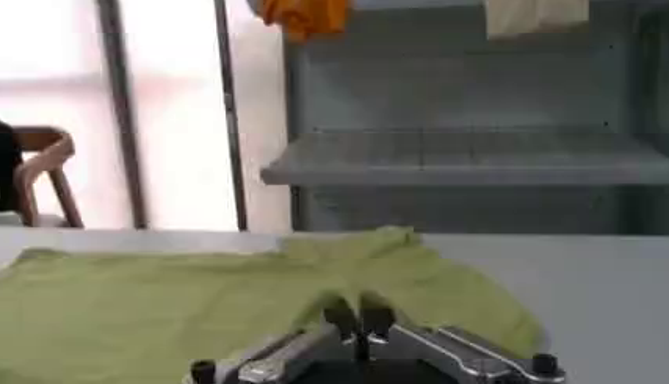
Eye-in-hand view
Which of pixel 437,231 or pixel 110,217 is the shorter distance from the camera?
Pixel 437,231
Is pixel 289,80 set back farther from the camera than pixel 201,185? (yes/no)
No
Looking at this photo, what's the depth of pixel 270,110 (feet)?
5.7 ft
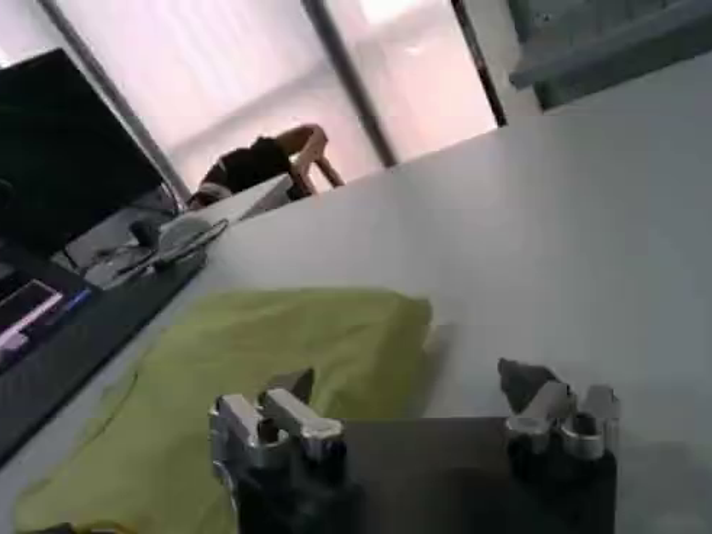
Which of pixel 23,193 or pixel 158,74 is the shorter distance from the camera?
Pixel 23,193
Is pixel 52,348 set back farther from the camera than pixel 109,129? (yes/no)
No
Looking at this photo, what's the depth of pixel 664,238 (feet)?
0.8 ft
